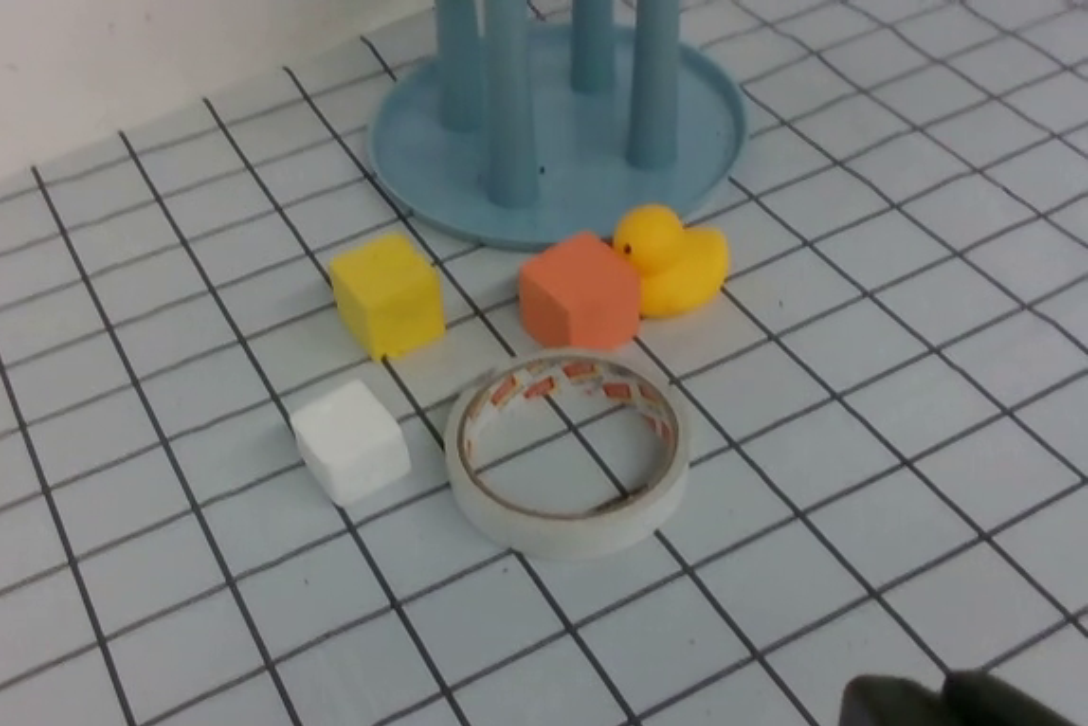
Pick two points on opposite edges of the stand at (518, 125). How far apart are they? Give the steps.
Physical size ≈ 18.9 cm
Endpoints: (372, 125), (743, 125)
Apparent size = 743 − 372 = 371 px
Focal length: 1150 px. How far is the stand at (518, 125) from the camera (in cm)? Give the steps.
Distance from the camera = focal length × physical size ÷ apparent size = 1150 × 18.9 ÷ 371 = 58.6 cm
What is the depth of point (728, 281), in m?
0.511
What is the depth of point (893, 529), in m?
0.418
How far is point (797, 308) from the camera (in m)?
0.497
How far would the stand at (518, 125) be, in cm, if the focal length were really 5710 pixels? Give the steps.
Distance from the camera = focal length × physical size ÷ apparent size = 5710 × 18.9 ÷ 371 = 290.9 cm
